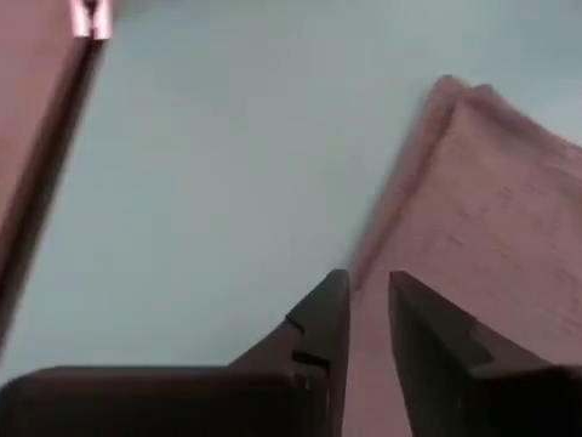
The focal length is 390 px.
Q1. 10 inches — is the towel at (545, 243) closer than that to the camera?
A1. yes

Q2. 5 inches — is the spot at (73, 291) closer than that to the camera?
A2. no

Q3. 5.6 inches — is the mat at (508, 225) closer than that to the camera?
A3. no

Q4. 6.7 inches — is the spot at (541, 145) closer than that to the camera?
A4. no

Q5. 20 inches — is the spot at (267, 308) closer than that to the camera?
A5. yes

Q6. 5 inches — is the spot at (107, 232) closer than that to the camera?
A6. no

